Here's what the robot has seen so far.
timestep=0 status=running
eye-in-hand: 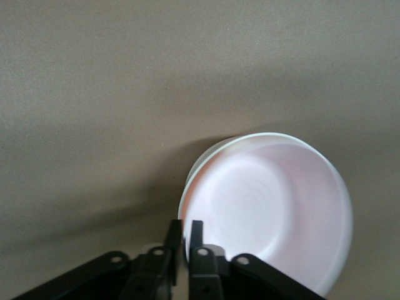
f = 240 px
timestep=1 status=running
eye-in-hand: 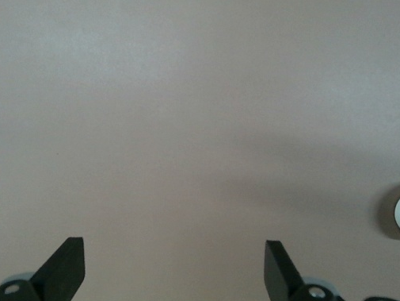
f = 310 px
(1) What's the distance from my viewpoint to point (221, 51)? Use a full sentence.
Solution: In this image, the depth of point (221, 51) is roughly 563 mm.
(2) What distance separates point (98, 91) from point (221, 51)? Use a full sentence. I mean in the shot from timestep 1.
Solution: The actual distance between point (98, 91) and point (221, 51) is close to 245 mm.
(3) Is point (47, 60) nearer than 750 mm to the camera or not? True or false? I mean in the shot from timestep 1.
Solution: true
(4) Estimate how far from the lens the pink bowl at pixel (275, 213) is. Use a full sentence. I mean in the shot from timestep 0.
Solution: The image puts the pink bowl at pixel (275, 213) at a depth of 190 mm.
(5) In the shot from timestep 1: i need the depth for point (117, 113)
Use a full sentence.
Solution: Point (117, 113) sits 585 mm from the camera.
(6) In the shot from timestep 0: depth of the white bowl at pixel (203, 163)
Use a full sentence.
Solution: The distance between the lens and the white bowl at pixel (203, 163) is 157 mm.
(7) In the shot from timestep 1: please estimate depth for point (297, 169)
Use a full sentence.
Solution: Point (297, 169) sits 603 mm from the camera.
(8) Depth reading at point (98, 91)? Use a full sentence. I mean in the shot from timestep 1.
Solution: The camera sees point (98, 91) at a depth of 577 mm.
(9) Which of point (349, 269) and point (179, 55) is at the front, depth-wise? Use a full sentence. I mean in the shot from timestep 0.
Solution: Of the two, point (349, 269) and point (179, 55), the one nearest the camera is point (179, 55).
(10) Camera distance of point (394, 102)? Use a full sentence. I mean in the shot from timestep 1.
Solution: Point (394, 102) is at a depth of 580 mm.
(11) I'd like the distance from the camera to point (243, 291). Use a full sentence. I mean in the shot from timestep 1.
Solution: Along the camera's viewing axis, point (243, 291) is 648 mm out.
